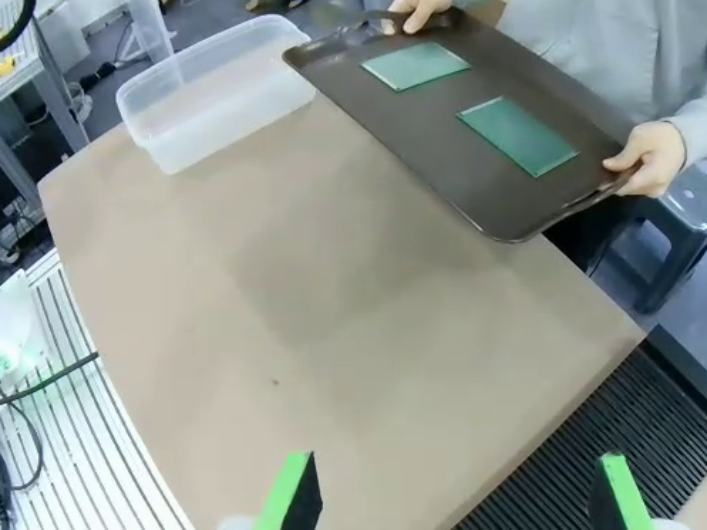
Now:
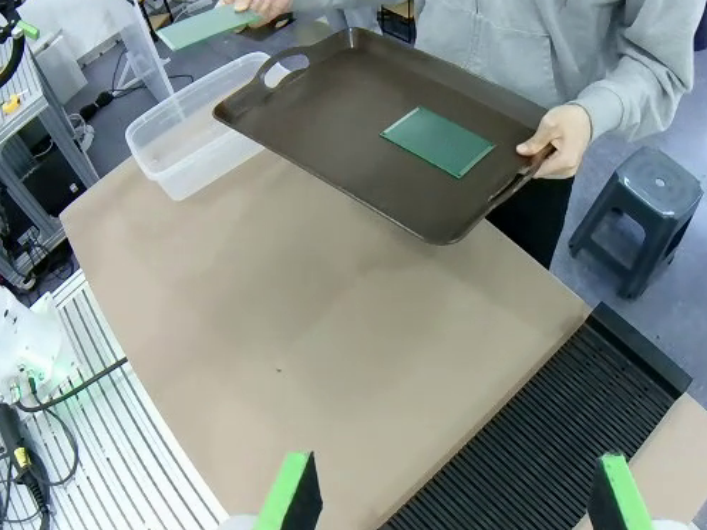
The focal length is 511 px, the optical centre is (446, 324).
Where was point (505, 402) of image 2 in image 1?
[544, 436]
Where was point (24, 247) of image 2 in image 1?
[10, 219]
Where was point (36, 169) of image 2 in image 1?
[28, 138]
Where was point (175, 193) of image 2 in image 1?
[167, 166]
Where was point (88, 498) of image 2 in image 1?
[52, 507]
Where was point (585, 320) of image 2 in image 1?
[638, 344]
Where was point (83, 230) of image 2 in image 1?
[63, 201]
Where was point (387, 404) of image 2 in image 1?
[405, 431]
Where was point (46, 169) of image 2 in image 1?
[39, 139]
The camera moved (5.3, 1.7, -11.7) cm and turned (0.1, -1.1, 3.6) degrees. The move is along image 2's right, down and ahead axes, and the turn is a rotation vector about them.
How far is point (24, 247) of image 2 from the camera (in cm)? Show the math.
Same point in image 1: (10, 219)
Lens distortion: too large to triangulate
Estimated depth ≈ 157.9 cm
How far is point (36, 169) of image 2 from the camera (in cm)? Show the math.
Same point in image 1: (28, 138)
Lens distortion: too large to triangulate
Estimated depth ≈ 165.0 cm
